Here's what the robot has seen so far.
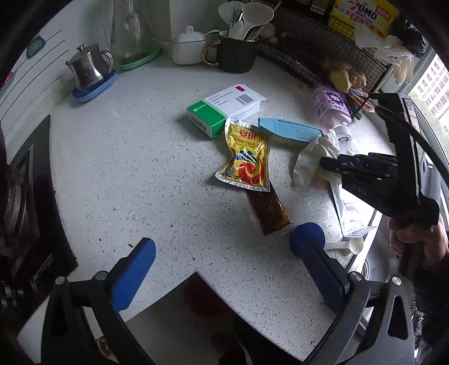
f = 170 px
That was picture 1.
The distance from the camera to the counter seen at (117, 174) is 202 mm.
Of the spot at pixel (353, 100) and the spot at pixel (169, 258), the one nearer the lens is the spot at pixel (169, 258).
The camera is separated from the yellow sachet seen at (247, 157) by 224 mm.
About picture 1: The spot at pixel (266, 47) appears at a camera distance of 320 mm.
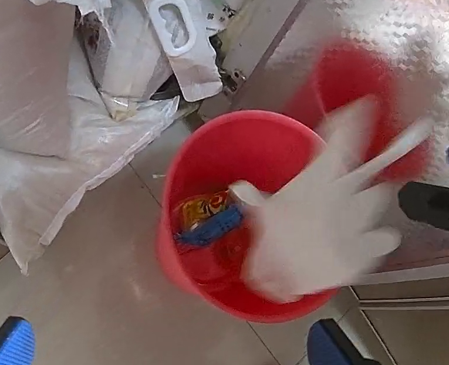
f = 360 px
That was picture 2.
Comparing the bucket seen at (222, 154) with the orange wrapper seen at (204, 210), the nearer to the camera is the bucket.
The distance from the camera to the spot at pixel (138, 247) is 545 mm.
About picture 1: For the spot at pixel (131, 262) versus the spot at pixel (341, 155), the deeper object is the spot at pixel (341, 155).
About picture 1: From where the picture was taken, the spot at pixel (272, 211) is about 201 mm away.
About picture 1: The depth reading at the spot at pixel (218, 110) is 225 mm.
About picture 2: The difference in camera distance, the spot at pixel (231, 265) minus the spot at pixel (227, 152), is 122 mm.
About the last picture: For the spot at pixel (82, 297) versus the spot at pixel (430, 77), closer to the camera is the spot at pixel (430, 77).
